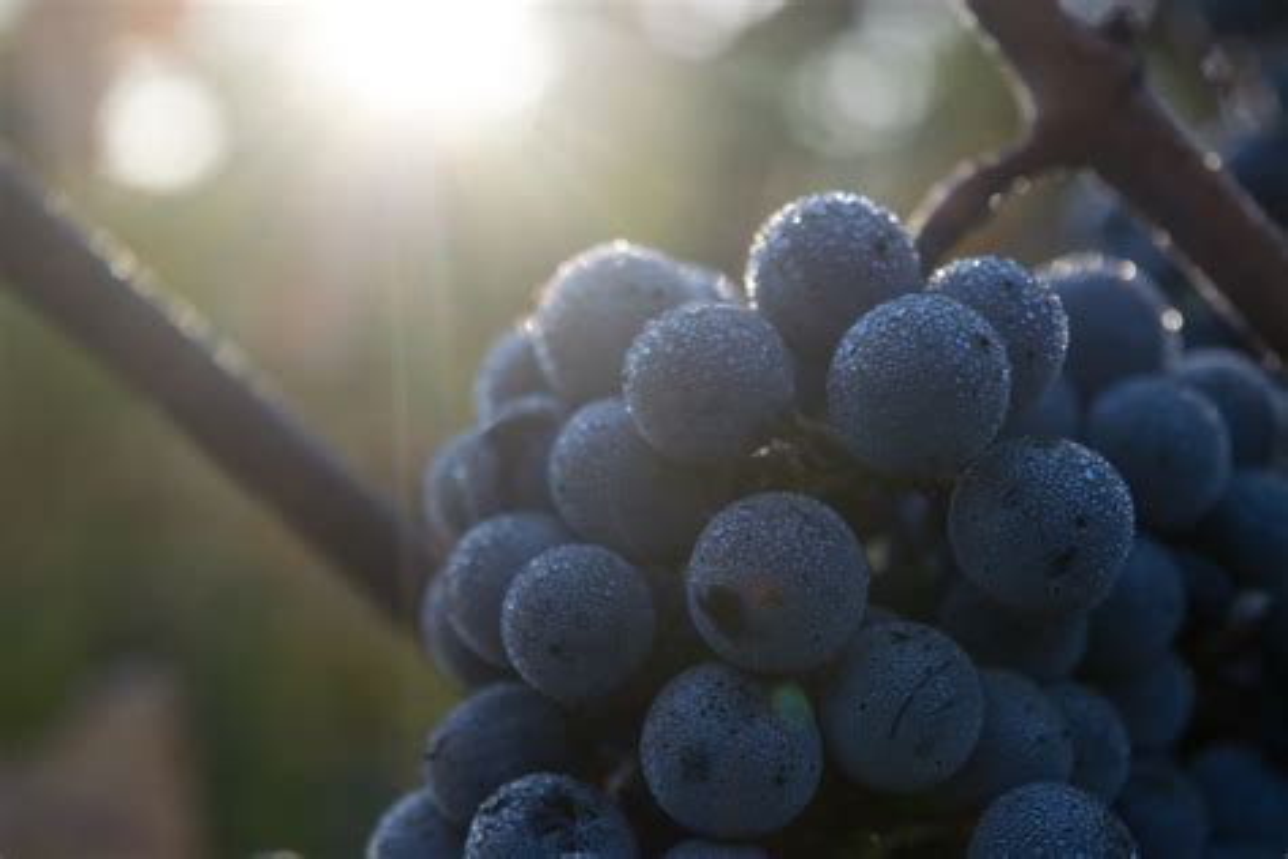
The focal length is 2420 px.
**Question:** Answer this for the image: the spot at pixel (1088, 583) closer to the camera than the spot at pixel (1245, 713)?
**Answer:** yes

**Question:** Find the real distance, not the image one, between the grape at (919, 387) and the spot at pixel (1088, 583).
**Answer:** 0.020 metres

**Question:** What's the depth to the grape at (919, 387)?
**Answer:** 0.175 metres

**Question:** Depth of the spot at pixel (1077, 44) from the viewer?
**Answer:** 0.199 metres

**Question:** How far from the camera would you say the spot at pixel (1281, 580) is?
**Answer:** 0.210 metres

